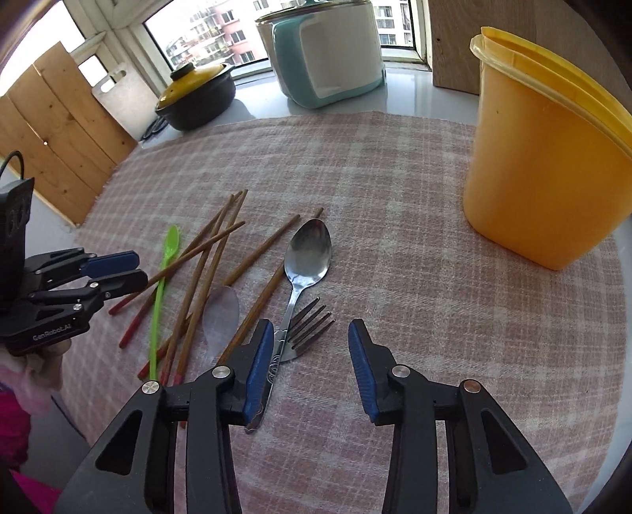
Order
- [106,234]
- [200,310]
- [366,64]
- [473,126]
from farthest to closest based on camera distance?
1. [106,234]
2. [366,64]
3. [473,126]
4. [200,310]

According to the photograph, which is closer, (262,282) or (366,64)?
(262,282)

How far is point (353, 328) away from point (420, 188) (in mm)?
149

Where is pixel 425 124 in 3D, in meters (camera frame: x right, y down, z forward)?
(0.132, -0.161, 0.227)

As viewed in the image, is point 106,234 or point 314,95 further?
point 106,234

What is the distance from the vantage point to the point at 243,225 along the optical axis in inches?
8.69

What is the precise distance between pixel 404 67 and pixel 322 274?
427 millimetres

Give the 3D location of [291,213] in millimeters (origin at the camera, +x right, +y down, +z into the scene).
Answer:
(-18, -44, 212)

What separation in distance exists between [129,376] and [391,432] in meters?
0.25

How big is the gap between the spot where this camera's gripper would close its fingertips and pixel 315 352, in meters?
0.04

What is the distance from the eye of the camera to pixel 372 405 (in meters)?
0.07

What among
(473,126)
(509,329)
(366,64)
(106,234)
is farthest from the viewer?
(106,234)

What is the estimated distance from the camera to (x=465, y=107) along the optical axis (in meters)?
0.23

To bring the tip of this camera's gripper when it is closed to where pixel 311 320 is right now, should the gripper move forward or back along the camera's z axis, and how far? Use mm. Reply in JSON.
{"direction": "forward", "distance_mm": 36}

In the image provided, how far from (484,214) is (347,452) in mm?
189

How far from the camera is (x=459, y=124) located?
21.7 cm

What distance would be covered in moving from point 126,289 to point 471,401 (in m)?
0.22

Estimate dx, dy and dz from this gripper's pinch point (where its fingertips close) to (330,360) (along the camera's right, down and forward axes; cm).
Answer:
(1.1, 2.8, 2.3)

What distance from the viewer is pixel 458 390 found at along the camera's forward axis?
64 mm

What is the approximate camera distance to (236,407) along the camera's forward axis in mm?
65

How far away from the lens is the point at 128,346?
0.20 m

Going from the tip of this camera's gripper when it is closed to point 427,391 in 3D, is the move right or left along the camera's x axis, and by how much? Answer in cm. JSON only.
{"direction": "right", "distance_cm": 3.6}

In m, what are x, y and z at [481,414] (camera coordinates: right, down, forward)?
(0.053, 0.047, 0.050)

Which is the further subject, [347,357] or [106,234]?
[106,234]

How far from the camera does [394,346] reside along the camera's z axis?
0.14m

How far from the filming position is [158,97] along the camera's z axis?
1.537 ft

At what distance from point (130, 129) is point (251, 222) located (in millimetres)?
559
